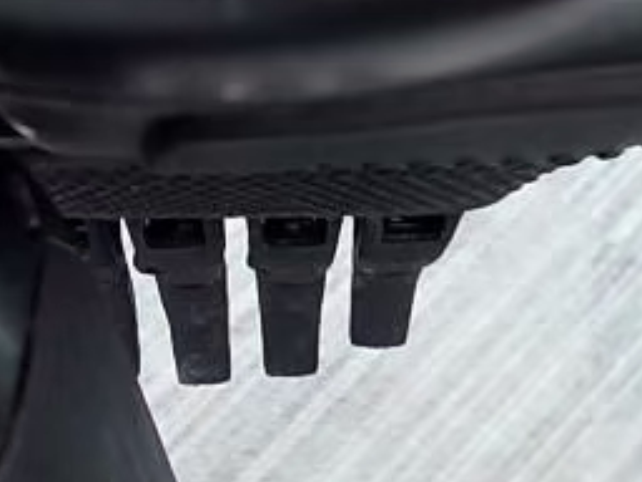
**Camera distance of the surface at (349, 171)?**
From the viewpoint of this photo, the surface at (349, 171) is 8.1 centimeters away.

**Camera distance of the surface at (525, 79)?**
From the viewpoint of this photo, the surface at (525, 79) is 6.6 centimeters away.

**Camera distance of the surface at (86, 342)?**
From the viewpoint of this photo, the surface at (86, 342) is 6.6 centimeters away.

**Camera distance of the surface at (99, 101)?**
From the viewpoint of this photo, the surface at (99, 101) is 6.0 centimeters away.

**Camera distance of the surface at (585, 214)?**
From the viewpoint of this photo, the surface at (585, 214) is 68.6 centimeters away.

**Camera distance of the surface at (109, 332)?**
From the viewpoint of this photo, the surface at (109, 332) is 7.2 centimeters away.

